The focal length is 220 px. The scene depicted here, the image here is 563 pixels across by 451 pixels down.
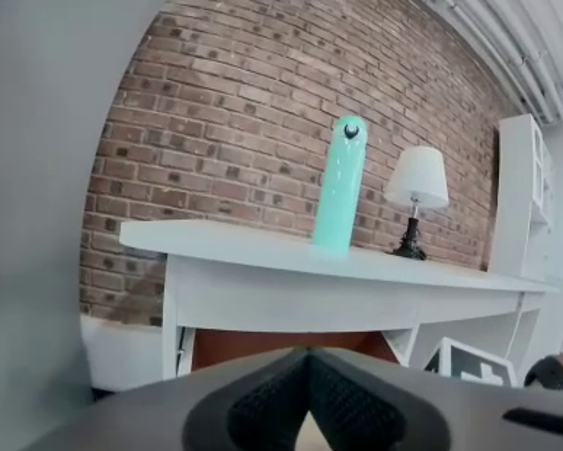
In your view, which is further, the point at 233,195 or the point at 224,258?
the point at 233,195

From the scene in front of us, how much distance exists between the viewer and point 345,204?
0.34 meters

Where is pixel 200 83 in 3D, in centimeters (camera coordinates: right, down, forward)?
(-28.2, -48.1, 67.1)

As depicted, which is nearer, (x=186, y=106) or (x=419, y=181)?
(x=419, y=181)

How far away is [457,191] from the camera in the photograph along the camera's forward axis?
1.06 meters

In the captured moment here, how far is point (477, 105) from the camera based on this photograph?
1.14m

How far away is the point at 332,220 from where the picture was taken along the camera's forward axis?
0.34 metres

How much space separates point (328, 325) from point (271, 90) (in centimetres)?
79.8

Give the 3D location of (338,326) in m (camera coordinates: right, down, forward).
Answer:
(0.060, 0.110, 0.218)

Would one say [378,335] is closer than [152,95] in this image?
Yes

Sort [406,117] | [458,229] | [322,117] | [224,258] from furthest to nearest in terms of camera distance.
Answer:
[458,229] → [406,117] → [322,117] → [224,258]

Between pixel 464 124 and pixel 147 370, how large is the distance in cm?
207.2

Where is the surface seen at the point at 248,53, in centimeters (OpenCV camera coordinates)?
(-13.5, -63.6, 70.7)

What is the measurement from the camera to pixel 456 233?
3.522 feet

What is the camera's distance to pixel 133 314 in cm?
63.4

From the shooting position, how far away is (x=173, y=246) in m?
0.13

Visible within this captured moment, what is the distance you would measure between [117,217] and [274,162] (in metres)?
0.54

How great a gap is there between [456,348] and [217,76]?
92.0 cm

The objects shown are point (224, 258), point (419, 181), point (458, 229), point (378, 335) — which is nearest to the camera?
point (224, 258)

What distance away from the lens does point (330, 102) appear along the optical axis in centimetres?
80.6

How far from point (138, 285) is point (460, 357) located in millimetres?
808

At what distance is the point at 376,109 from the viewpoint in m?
0.87

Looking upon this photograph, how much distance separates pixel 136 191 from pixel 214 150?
0.28m
